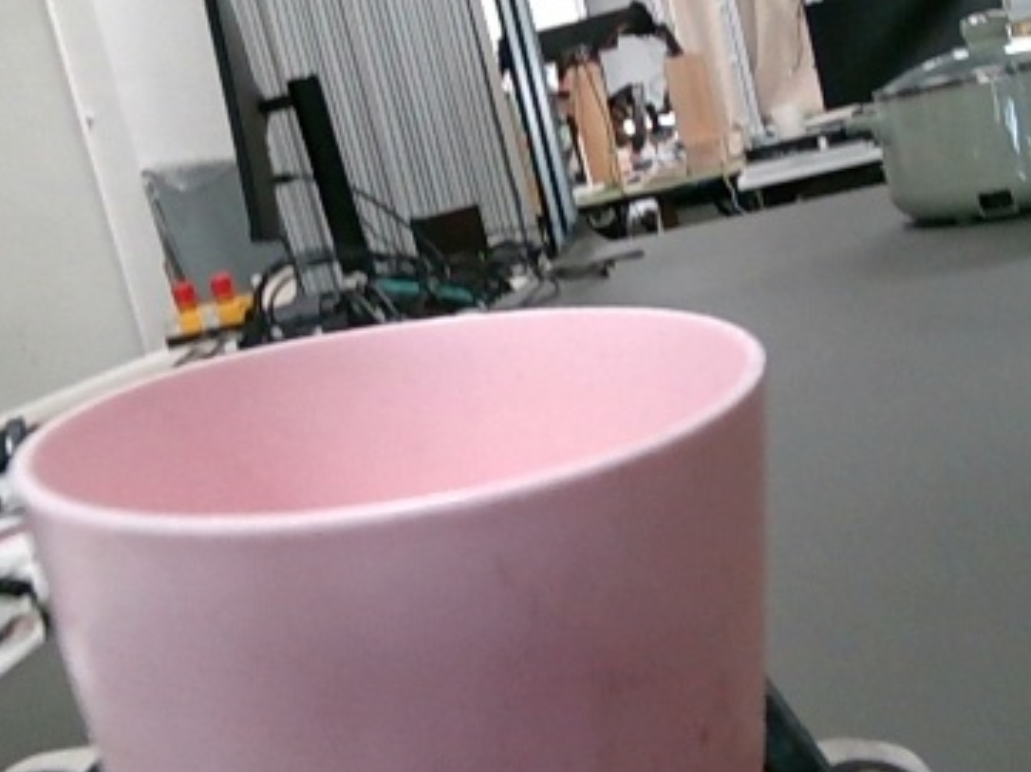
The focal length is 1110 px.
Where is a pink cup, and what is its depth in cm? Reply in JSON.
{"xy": [408, 593], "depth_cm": 7.8}
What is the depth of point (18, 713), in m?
0.425
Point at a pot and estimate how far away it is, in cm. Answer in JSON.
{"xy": [1001, 126], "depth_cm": 103.7}
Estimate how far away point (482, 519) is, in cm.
7.9
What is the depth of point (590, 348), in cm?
14.1
